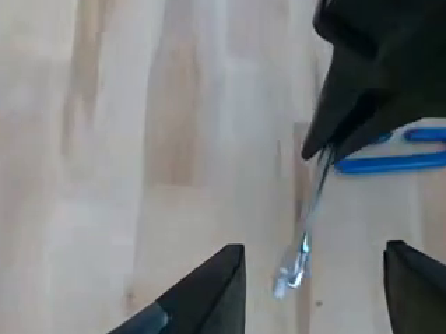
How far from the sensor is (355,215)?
0.274 metres

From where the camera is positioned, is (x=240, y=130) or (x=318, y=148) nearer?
(x=318, y=148)

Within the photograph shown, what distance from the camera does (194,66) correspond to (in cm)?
28.6

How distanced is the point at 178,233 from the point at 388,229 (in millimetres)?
131

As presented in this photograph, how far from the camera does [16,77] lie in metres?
0.264

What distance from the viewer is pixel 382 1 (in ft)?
0.466

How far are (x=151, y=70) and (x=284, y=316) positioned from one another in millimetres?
164

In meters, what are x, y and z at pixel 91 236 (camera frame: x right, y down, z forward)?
(-0.068, 0.037, 0.244)

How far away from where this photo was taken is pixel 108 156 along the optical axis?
0.259m

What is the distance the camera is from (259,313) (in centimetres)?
24.6

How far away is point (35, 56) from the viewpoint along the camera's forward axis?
269mm

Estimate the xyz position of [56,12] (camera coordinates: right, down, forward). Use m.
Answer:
(-0.096, -0.091, 0.280)

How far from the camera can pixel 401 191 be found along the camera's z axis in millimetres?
286

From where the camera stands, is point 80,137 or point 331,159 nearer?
point 331,159

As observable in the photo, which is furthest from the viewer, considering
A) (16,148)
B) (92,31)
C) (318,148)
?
(92,31)

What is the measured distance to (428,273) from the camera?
0.081 meters

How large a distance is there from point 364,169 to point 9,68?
0.705ft

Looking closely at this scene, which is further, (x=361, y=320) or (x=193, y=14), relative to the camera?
(x=193, y=14)

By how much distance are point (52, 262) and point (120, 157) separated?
65 mm

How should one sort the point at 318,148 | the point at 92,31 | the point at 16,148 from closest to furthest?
the point at 318,148, the point at 16,148, the point at 92,31

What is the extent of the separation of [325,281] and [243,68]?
0.468 feet

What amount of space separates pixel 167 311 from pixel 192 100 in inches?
8.53

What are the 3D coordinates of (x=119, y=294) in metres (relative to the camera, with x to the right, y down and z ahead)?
(-0.052, 0.066, 0.238)
